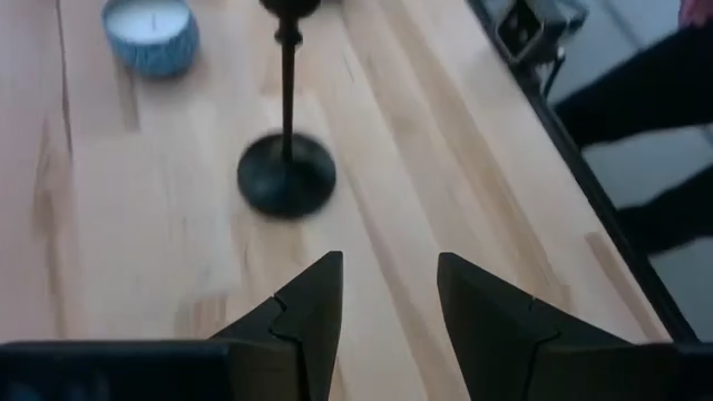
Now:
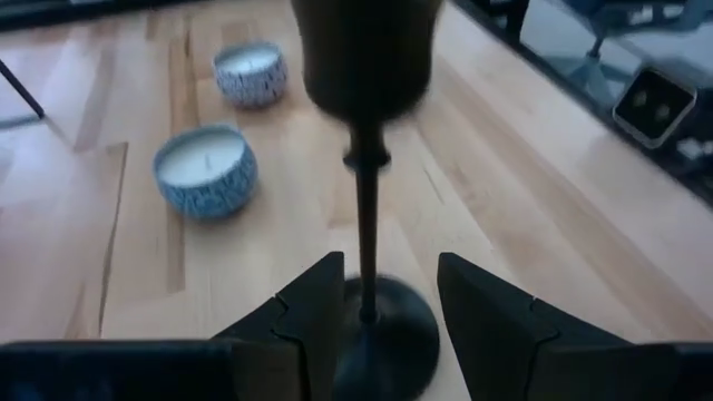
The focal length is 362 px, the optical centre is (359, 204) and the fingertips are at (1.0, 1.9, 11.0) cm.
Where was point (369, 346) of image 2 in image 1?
[286, 176]
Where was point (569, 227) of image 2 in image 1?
[443, 118]
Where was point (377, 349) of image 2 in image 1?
[291, 178]
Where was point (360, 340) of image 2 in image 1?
[281, 171]
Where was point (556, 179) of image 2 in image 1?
[443, 80]
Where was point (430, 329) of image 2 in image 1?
[329, 176]
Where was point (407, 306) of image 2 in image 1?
[315, 158]
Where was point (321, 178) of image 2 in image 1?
[256, 50]
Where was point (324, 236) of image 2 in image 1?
[257, 102]
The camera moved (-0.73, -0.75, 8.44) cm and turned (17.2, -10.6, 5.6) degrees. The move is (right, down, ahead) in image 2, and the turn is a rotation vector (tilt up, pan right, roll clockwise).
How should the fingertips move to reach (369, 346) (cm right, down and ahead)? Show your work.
Match in image 1: (286, 176)
Lens distortion: small
Without the rotation = (286, 176) rotated by (-17.2, 10.6, -5.6) degrees = (356, 290)
Shift in y = 290 − 346 = -56 px
Pixels from centre = 290 − 204 = 86 px
Depth = (focal length × move down − pixels from centre × move ahead) / shift = (362 × (-0.75) − 86 × 8.44) / (-56) = (-271.5 − 725.84) / (-56) = -997.34 / (-56) = 17.8 cm
Right of the camera = (x − centre x) × depth / focal length = (369 − 359) × 17.8 / 362 = 0.5 cm
Down from the camera = (y − centre y) × depth / focal length = (346 − 204) × 17.8 / 362 = 7.0 cm
From the fingertips = (right, down, depth) − fingertips = (0.5, 7.0, 17.8) − (1.0, 1.9, 11.0) = (-0.5, 5.1, 6.8) cm
Would closing now pinch that exact spot? no
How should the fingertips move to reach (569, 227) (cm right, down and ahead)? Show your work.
Match in image 1: (443, 118)
Lens distortion: small
Without the rotation = (443, 118) rotated by (-17.2, 10.6, -5.6) degrees = (510, 215)
Shift in x = 510 − 569 = -59 px
Pixels from centre = 510 − 359 = 151 px
Depth = (focal length × move right − pixels from centre × move ahead) / shift = (362 × (-0.73) − 151 × 8.44) / (-59) = (-264.26 − 1274.44) / (-59) = -1538.7 / (-59) = 26.1 cm
Right of the camera ≈ 15.3 cm
Down from the camera ≈ 1.7 cm
From the fingertips = (right, down, depth) − fingertips = (15.3, 1.7, 26.1) − (1.0, 1.9, 11.0) = (14.3, -0.2, 15.1) cm
Would closing now pinch that exact spot? no
